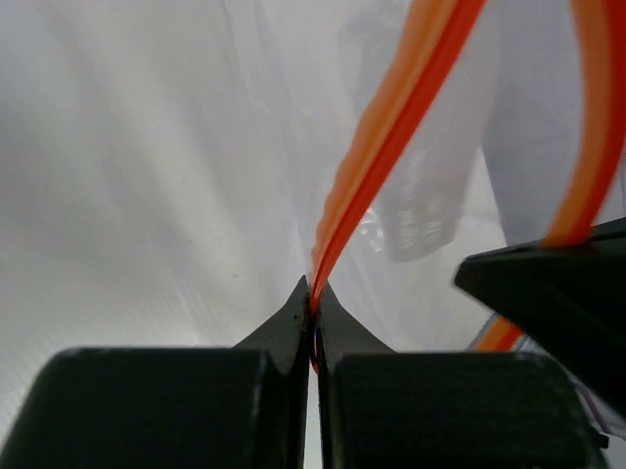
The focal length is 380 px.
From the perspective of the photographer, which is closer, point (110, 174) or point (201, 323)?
point (110, 174)

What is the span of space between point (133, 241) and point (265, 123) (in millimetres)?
135

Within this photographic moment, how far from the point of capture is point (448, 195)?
48.3 cm

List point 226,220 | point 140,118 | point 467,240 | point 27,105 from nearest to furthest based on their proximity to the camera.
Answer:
point 27,105 → point 140,118 → point 226,220 → point 467,240

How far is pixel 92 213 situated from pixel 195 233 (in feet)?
0.208

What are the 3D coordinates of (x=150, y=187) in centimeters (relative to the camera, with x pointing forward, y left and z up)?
(24.4, 10.5, 2.9)

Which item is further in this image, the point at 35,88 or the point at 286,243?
the point at 286,243

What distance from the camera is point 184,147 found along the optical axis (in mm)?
260

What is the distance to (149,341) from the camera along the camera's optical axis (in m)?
0.239

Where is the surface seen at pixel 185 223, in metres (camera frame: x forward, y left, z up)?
(0.258, 0.087, 0.006)

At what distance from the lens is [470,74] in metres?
0.507

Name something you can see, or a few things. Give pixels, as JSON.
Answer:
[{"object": "zipper", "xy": [393, 130]}]

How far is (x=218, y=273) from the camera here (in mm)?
272

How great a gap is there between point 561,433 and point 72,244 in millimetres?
243

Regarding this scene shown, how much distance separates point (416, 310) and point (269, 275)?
0.649 feet

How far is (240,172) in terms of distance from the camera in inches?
11.28

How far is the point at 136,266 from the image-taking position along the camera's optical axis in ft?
0.774

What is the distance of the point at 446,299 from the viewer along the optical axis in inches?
18.13
